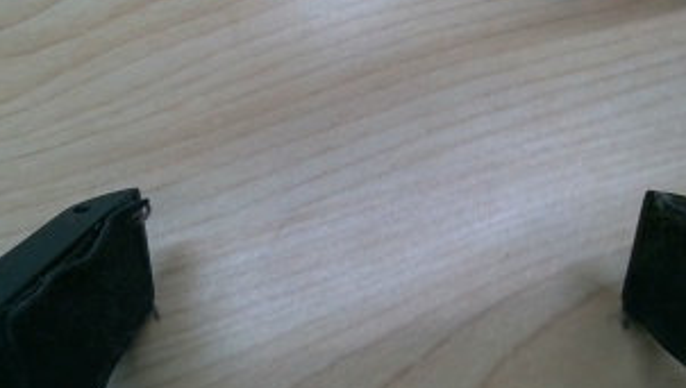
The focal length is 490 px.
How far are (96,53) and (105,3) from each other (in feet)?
0.057

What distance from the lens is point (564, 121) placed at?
0.115m

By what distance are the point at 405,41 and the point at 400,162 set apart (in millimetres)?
35

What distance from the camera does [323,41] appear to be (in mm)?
126

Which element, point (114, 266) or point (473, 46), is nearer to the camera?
point (114, 266)

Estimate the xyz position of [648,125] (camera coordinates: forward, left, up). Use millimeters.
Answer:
(115, -71, 16)

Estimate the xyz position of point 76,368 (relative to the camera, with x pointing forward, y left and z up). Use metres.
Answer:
(0.066, 0.037, -0.024)

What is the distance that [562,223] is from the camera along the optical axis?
10.4cm

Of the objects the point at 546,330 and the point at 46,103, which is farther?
the point at 46,103

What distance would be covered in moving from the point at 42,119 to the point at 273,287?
0.071 m

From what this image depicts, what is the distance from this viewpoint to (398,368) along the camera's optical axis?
0.300 ft

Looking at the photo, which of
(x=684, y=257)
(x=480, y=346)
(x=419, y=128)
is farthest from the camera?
(x=419, y=128)

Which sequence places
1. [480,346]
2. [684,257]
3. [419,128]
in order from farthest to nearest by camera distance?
1. [419,128]
2. [480,346]
3. [684,257]

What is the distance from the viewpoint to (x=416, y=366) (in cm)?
9.2

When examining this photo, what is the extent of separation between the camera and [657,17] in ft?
0.425

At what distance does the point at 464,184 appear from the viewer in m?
0.108

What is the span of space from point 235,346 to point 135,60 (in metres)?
0.077

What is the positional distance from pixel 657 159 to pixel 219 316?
0.331 feet

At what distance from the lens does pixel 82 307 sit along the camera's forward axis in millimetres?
67

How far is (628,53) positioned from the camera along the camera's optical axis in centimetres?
12.4

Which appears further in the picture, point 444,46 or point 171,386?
point 444,46

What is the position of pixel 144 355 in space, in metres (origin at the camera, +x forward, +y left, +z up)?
(0.093, 0.038, -0.031)
